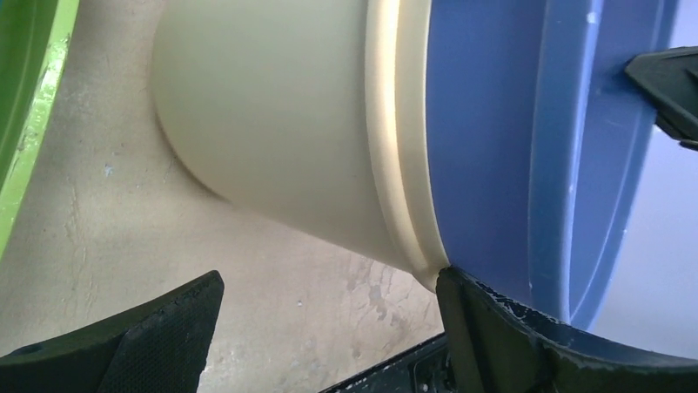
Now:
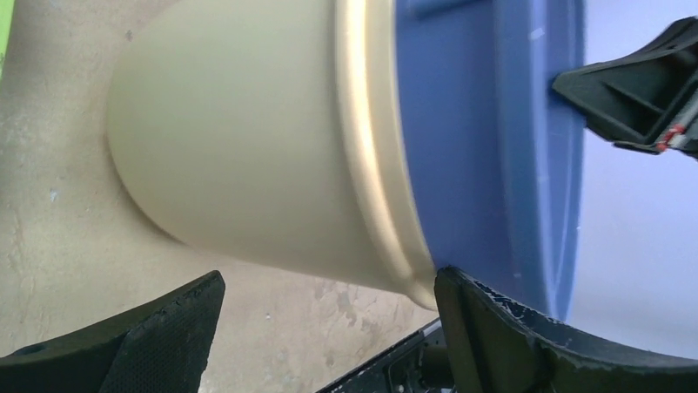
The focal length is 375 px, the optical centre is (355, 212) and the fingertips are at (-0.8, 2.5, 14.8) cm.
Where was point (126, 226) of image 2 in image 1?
[174, 203]
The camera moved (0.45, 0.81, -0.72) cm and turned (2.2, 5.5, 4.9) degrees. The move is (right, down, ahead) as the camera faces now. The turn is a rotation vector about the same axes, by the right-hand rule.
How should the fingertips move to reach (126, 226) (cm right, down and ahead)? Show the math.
Same point in image 1: (174, 203)
Lens distortion: small, but the shift is too small to rely on once the turn is undone
Estimated depth ≈ 29.4 cm
Right of the camera = (x - centre x) * depth / focal length = (126 - 355) * 29.4 / 375 = -18.0 cm
Down from the camera = (y - centre y) * depth / focal length = (226 - 212) * 29.4 / 375 = 1.1 cm
From the fingertips = (right, down, depth) - fingertips = (-18.0, 1.1, 29.4) - (-0.8, 2.5, 14.8) = (-17.2, -1.4, 14.6) cm
Between the fingers? no
